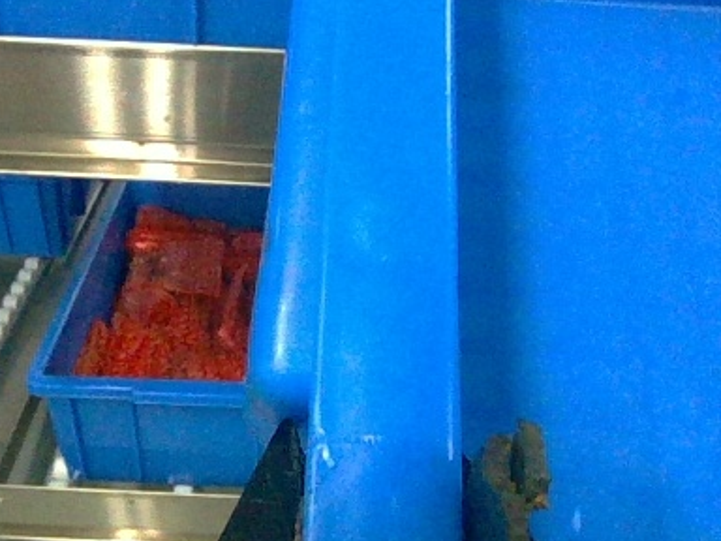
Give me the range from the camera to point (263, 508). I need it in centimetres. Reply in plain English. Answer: The distance between the lens and point (263, 508) is 7.8 centimetres.
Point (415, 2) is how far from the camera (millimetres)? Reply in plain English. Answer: Seen from the camera, point (415, 2) lies at a depth of 99 millimetres.
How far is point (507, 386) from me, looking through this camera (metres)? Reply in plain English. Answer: The camera is separated from point (507, 386) by 0.243 metres.
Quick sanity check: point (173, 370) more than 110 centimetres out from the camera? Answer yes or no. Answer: no
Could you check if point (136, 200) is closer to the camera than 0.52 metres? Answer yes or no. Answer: no
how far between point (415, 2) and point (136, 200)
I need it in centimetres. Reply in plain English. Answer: The segment joining point (415, 2) and point (136, 200) has a length of 96.7 centimetres.
